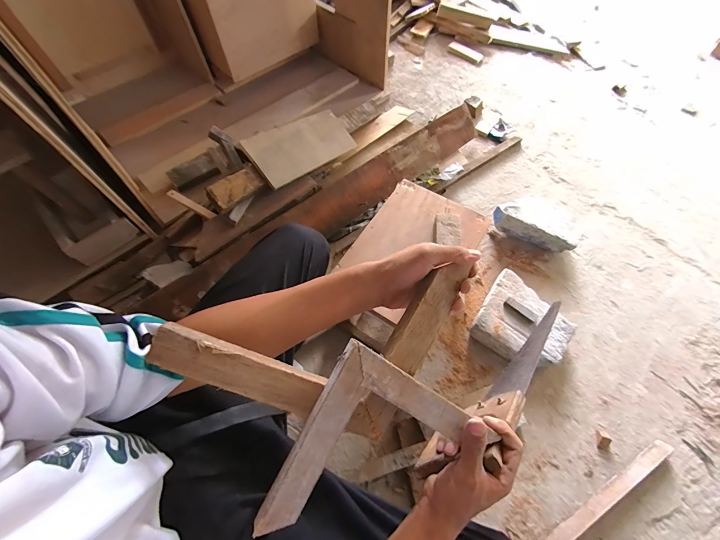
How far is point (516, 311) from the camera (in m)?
0.739
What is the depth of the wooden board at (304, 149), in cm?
90.1
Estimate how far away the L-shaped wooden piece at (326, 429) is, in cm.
30.6
